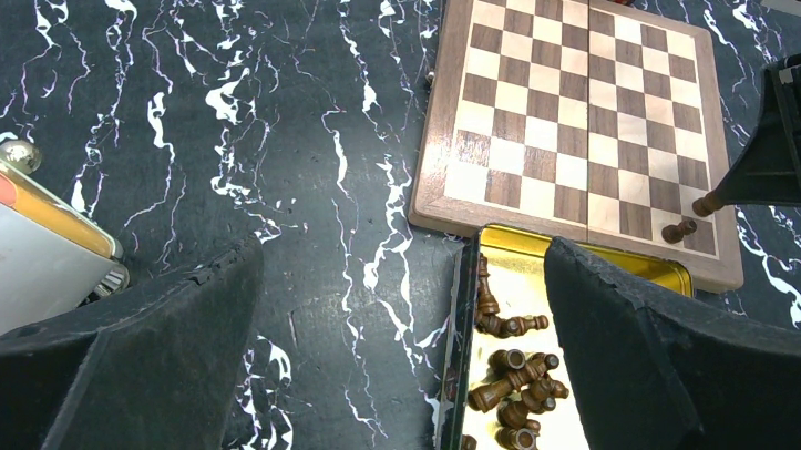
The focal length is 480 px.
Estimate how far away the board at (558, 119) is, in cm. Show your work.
Real size: about 28.6 cm
Endpoints: (431, 91), (727, 157)
Size in pixels = sqrt((727 - 431)^2 + (157 - 91)^2) = 303 px
Distance from the camera = focal length * real size / size in pixels = 480 * 28.6 / 303 = 45.3 cm
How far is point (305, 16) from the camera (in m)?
0.457
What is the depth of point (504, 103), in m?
0.426
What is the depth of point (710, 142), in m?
0.452
